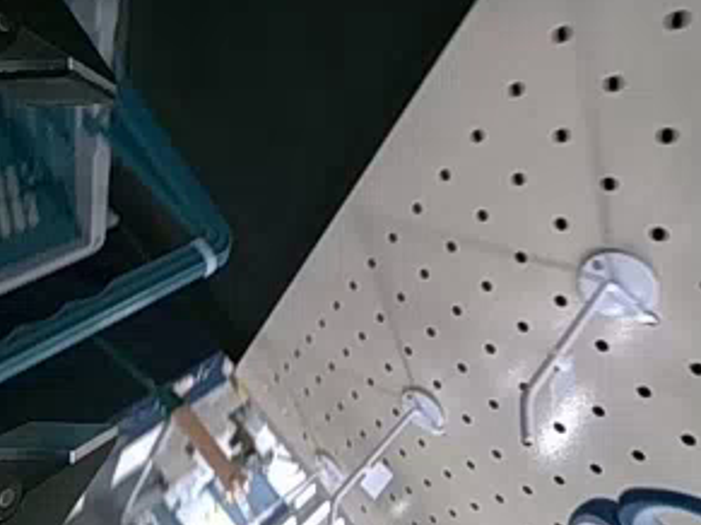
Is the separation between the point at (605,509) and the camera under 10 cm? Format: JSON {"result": false}
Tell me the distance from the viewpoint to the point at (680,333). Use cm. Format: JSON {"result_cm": 22.5}
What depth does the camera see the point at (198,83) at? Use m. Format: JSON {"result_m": 0.418}
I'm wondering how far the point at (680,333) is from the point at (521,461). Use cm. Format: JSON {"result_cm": 13.9}
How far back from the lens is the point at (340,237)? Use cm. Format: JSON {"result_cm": 34.7}
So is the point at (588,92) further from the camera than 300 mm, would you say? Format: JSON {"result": false}
